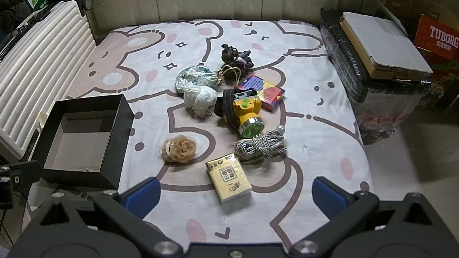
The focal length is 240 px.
I'm curious, is the yellow tissue pack narrower than 1 in?
A) Yes
B) No
-> B
Which way along the image's horizontal axis does the tan flower clip need to go to meet the flat board at column 384, row 58? Choose left or right.
A) right
B) left
-> A
The tan flower clip at column 180, row 149 needs to end up where the yellow headlamp at column 244, row 111 is; how far left/right, up/down and forward/back should it go by the camera's axes?
A) left: 4.5 in, then down: 2.7 in, then forward: 1.2 in
B) right: 4.5 in, then down: 2.7 in, then forward: 1.2 in
C) left: 4.5 in, then up: 2.7 in, then forward: 1.2 in
D) right: 4.5 in, then up: 2.7 in, then forward: 1.2 in
-> D
If the patterned pouch were picked up and set down at the colourful cube at column 267, row 91, which way would it have moved across the image: left or right?
A) left
B) right
-> B
Which direction, right or left, gets the white yarn ball over to the flat board at column 384, row 58?
A) right
B) left
-> A
Which way across the photo must the yellow tissue pack be dragged so that it reaches the flat board at column 384, row 58? Choose right or left.
A) left
B) right
-> B
To get to the tan flower clip, what vertical direction in the photo does the colourful cube at column 267, row 91 need to move in?
A) up
B) down
-> B
